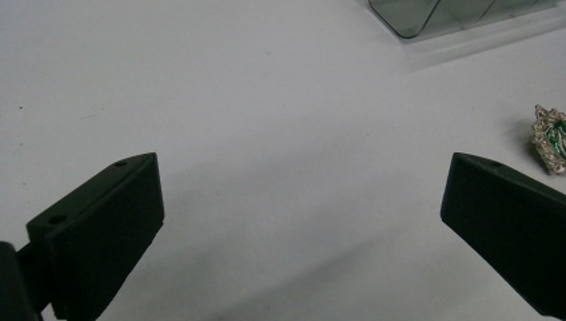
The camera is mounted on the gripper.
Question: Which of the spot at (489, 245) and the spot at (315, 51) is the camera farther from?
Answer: The spot at (315, 51).

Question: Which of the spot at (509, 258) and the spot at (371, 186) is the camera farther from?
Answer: The spot at (371, 186).

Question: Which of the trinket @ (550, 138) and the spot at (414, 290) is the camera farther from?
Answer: The trinket @ (550, 138).

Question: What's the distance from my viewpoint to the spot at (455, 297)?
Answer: 0.117 meters.

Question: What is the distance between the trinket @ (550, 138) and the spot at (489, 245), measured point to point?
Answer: 0.124 meters.

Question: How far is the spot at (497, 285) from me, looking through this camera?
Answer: 0.121 meters.

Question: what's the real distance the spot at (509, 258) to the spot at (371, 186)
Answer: 0.071 meters.

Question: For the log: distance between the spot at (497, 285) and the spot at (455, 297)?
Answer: 0.021 meters.

